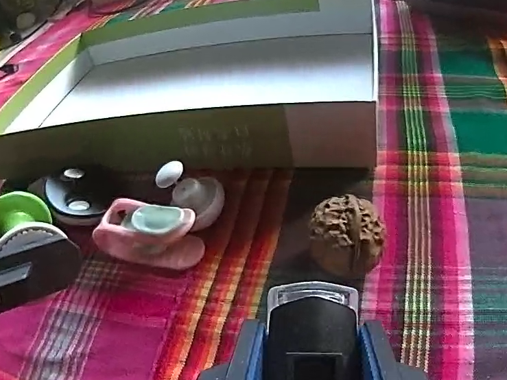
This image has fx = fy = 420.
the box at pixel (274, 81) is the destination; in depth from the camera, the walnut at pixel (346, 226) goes farther
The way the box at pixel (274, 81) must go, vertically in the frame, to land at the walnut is down.
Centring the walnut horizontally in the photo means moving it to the left.
